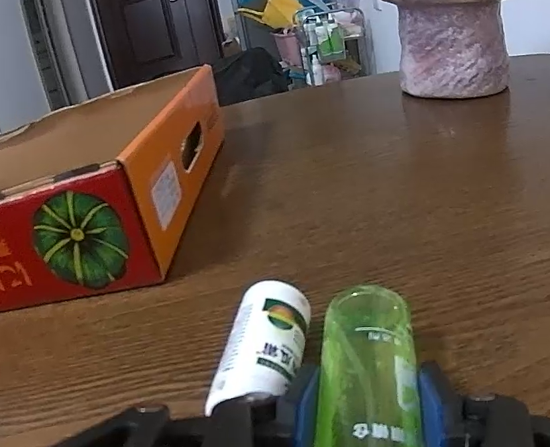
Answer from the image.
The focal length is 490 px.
Q1. Between pixel (370, 115) and the green bottle located at (368, 404), what's the distance? Measure in metres.
A1. ~0.358 m

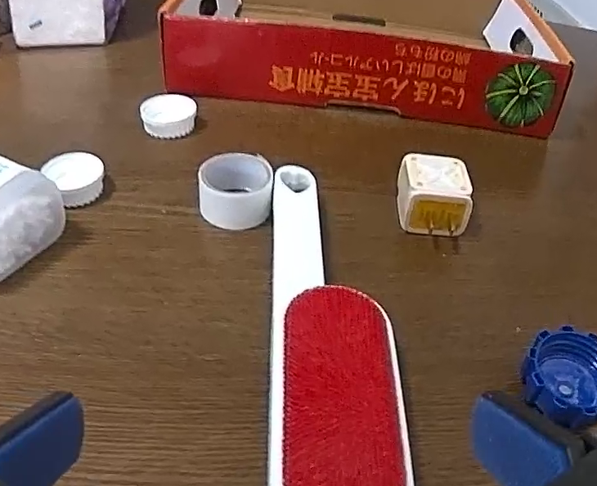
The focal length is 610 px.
Q2. Between the red cardboard box located at (362, 55) and the white lint brush located at (339, 398), what's the distance? Measure in metres.
A2. ~0.298 m

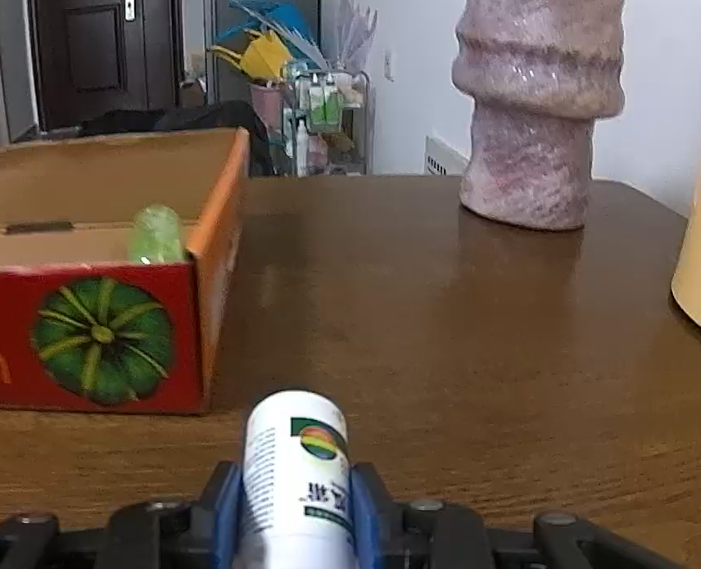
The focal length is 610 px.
Q3. Between the white bottle located at (293, 495) and pixel (51, 422), what's the distance? Measure in metres.
A3. ~0.161 m

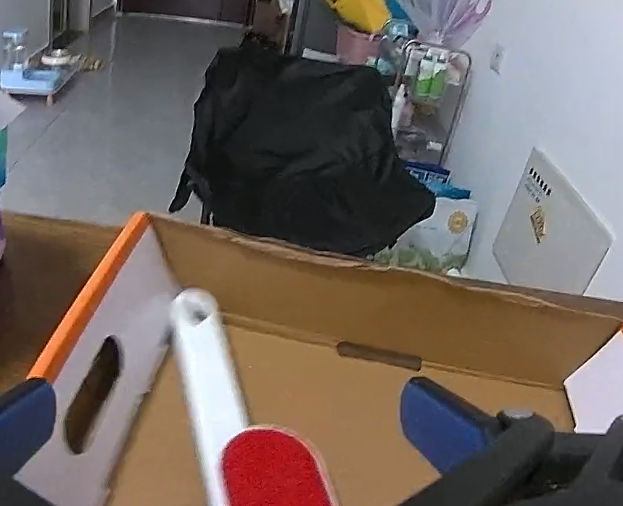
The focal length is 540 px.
Q4. Between the lint brush located at (234, 420) and the cardboard box located at (379, 296), what's the distance? Measure in metres.
A4. ~0.120 m

